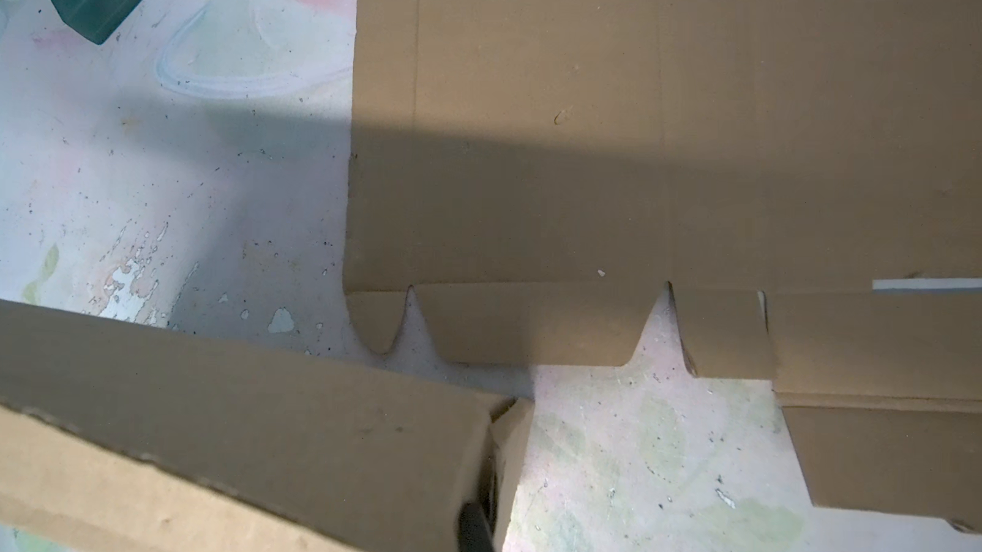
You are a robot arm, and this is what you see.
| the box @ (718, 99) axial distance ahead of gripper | 21.0 cm. |
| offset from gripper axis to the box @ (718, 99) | Right: 16.5 cm, up: 7.0 cm. |
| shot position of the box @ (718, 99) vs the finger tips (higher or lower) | Higher. |
